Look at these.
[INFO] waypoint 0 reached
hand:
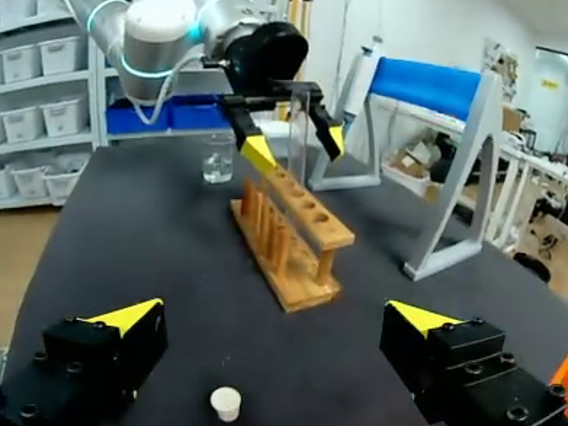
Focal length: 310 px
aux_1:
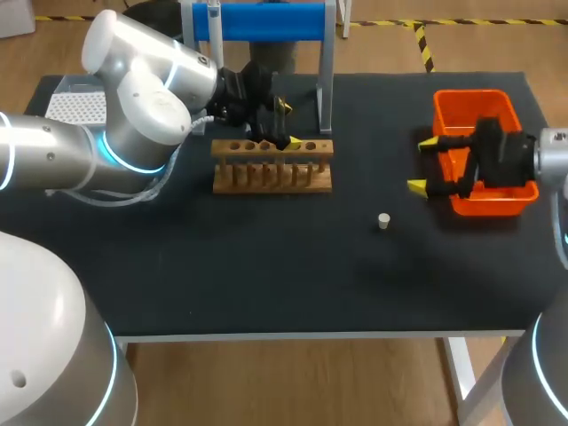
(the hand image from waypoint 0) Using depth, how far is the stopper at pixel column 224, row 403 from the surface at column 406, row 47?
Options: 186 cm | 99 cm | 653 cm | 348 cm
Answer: 348 cm
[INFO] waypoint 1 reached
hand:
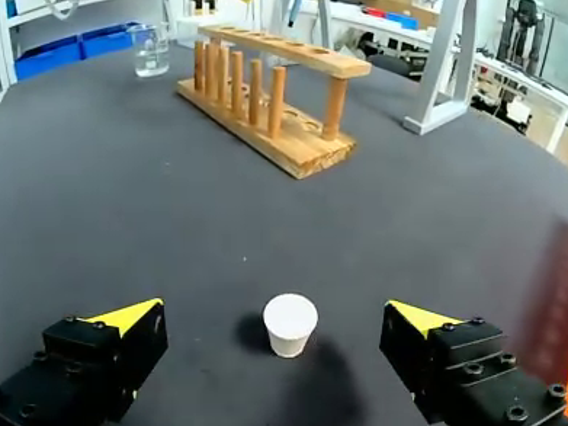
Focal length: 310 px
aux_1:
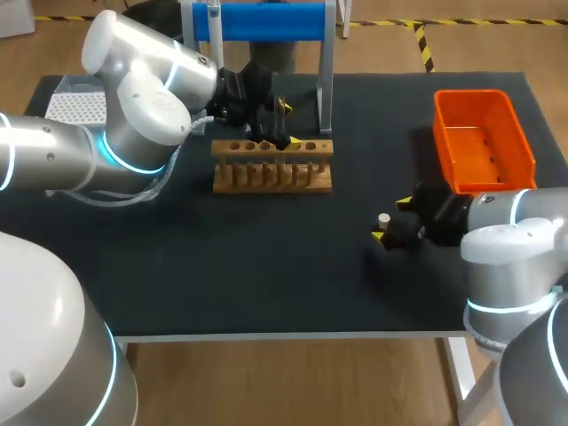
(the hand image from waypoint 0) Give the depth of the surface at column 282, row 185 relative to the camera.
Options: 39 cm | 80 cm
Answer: 39 cm
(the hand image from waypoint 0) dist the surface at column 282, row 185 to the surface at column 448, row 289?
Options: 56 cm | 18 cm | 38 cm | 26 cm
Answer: 26 cm
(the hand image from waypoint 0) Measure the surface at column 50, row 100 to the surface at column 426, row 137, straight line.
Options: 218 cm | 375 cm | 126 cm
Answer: 375 cm
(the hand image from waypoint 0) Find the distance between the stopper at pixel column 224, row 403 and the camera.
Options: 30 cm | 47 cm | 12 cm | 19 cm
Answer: 19 cm
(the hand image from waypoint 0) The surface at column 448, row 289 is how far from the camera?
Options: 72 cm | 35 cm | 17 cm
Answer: 35 cm
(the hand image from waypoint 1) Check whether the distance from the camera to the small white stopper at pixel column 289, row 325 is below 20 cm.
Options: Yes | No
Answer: Yes
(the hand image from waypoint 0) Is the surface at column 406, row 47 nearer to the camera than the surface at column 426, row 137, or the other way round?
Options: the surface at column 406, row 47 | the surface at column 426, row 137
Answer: the surface at column 406, row 47
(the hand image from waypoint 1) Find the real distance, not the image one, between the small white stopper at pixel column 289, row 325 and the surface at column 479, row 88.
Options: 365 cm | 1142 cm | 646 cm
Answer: 365 cm
